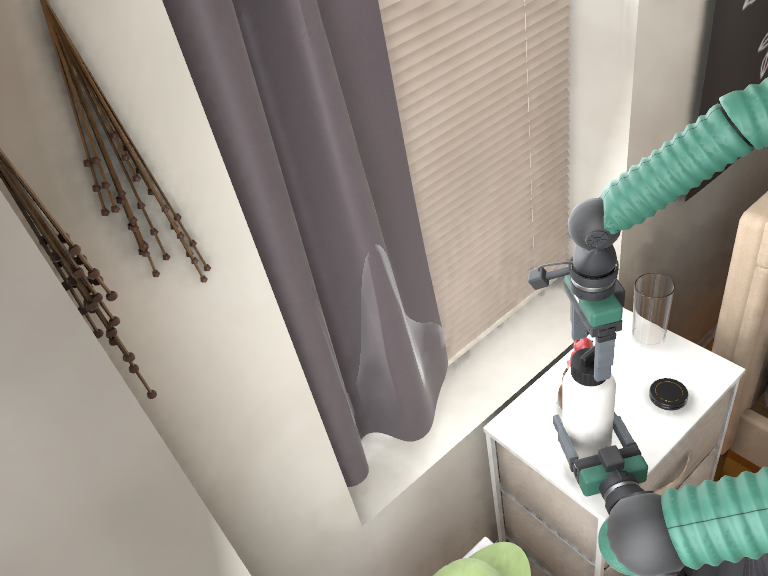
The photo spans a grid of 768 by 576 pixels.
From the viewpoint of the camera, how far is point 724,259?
6.831ft

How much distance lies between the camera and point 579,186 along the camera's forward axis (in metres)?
1.587

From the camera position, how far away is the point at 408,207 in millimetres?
1221

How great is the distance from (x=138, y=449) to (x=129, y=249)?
1.022 feet

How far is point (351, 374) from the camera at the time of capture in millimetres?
1318

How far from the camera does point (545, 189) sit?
1.544 metres

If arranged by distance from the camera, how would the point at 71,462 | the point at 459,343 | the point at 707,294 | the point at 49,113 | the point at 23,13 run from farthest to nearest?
the point at 707,294
the point at 459,343
the point at 49,113
the point at 23,13
the point at 71,462

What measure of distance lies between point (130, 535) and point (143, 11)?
0.504m

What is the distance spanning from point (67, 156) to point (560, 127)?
42.29 inches

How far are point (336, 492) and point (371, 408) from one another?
19.7 cm

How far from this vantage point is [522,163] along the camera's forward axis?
1445 mm

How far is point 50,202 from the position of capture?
2.294ft

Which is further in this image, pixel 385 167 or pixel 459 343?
pixel 459 343

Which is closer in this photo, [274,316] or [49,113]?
[49,113]

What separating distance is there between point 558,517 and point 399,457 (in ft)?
1.178

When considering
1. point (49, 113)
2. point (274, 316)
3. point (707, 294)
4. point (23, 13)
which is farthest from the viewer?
point (707, 294)

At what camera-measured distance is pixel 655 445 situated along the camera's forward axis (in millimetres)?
1314

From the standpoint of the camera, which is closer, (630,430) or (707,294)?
(630,430)

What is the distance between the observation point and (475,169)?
1.347m

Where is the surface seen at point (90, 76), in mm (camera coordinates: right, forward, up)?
(-287, 655, 207)

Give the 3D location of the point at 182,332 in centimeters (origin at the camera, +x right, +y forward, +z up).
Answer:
(-26.4, 87.7, -5.8)

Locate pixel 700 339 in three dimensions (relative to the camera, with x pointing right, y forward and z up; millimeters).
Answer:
(1068, 2261, -174)

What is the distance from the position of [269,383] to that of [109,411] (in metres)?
0.518
